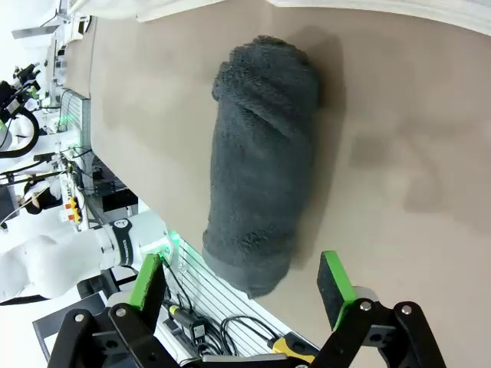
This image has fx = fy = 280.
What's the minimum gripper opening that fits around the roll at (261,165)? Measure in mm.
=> 78 millimetres
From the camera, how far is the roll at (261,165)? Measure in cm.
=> 18.8 centimetres
